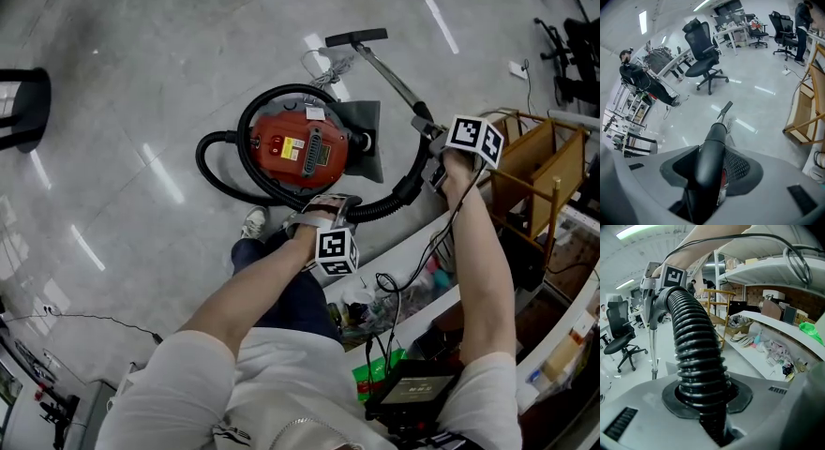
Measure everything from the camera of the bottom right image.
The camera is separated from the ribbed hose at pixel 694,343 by 0.052 metres.
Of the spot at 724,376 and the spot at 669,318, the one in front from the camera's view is the spot at 724,376.
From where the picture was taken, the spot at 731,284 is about 1.363 metres away.
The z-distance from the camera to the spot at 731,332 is 0.970 metres.
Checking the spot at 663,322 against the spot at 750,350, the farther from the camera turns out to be the spot at 663,322.
